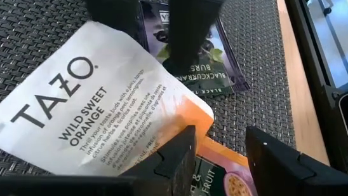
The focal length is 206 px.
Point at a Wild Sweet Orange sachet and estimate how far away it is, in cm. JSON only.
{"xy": [92, 112], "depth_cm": 8.6}
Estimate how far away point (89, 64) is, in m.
0.090
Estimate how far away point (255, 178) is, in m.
0.089
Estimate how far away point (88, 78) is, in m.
0.088
